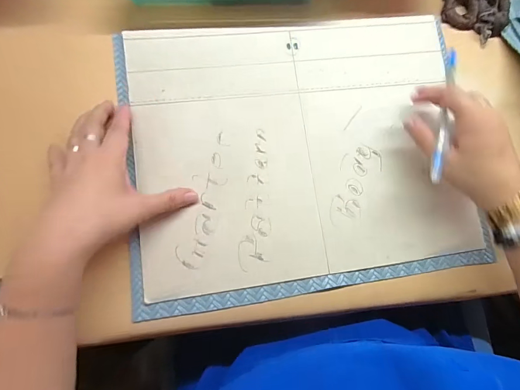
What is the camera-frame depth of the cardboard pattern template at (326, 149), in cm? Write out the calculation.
Edges: (131, 250), (494, 250)
Actual span across the view ~ 40.7 cm
Apparent span = 494 - 131 = 363 px
Focal length ~ 330 px
Distance from the camera = focal length * actual span / apparent span = 330 * 40.7 / 363 = 37.0 cm
